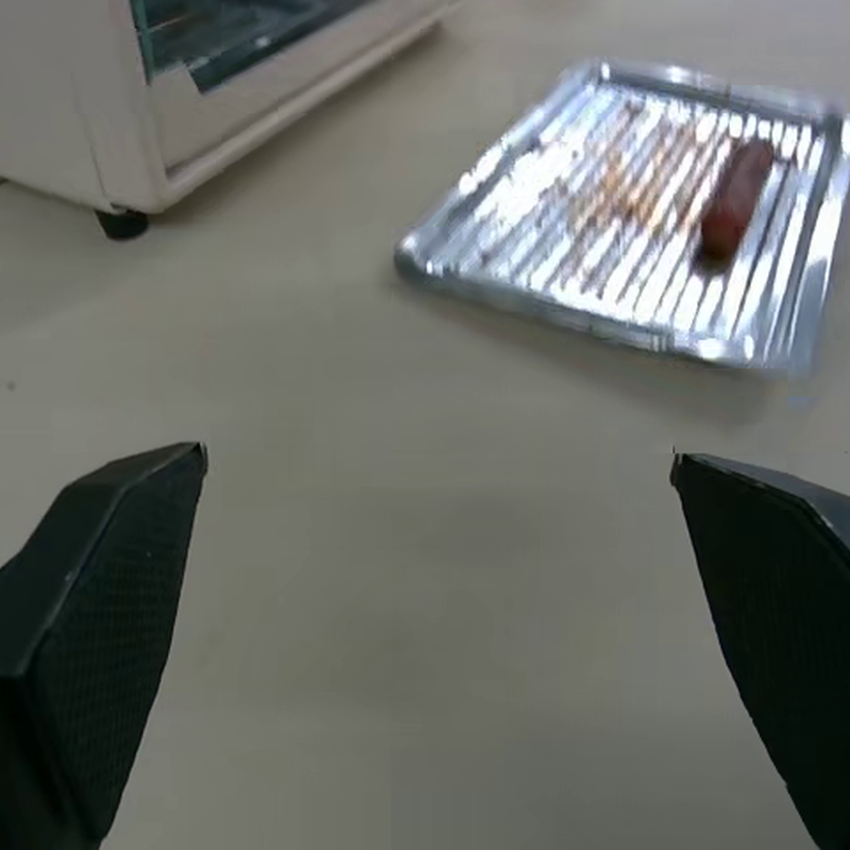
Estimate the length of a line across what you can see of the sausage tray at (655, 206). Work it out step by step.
True size ≈ 14.6 cm
Edge pixels: (474, 167), (834, 245)
Apparent size = √((834 - 474)² + (245 - 167)²) = 368 px
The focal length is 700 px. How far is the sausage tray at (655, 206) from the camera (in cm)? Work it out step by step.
Depth = focal length · true size / apparent size = 700 · 14.6 / 368 = 27.8 cm
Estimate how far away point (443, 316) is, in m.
0.242
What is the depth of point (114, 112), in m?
0.247
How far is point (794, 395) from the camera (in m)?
0.212
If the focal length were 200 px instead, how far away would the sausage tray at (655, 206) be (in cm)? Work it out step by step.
Depth = focal length · true size / apparent size = 200 · 14.6 / 368 = 7.9 cm
